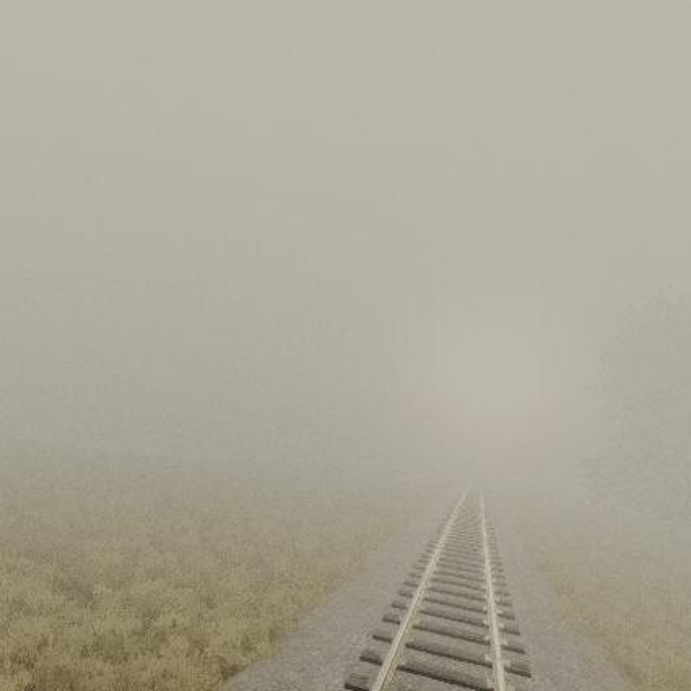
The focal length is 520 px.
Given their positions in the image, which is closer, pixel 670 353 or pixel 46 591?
pixel 46 591

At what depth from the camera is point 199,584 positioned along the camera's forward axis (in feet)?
40.8

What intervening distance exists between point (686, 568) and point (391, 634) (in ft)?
70.3

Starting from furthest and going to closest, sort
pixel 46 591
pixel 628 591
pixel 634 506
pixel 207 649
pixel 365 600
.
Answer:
pixel 634 506, pixel 628 591, pixel 365 600, pixel 46 591, pixel 207 649

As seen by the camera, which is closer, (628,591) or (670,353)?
(628,591)

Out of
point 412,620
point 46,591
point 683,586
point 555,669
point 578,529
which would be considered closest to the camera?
point 46,591

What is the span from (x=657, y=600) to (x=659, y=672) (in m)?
7.49

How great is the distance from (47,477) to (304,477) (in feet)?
89.3

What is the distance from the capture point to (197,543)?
15.8m

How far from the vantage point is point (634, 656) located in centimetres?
1198

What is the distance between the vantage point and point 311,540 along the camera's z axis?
18.4m

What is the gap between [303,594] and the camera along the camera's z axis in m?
12.3

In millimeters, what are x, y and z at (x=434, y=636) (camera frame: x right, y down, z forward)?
(1534, 5244, 10229)

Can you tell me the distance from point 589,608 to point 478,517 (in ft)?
59.9

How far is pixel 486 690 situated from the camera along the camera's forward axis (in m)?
8.15

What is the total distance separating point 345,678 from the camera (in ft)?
25.6

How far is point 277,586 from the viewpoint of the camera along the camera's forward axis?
480 inches

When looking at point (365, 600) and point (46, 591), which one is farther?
point (365, 600)

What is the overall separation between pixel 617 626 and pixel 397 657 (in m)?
8.65

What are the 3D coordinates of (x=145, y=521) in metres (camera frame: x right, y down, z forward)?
(-7.14, 6.15, 18.41)

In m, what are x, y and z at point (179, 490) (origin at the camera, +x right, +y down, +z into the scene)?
(-8.71, 7.43, 27.01)

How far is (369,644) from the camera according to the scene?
9278mm
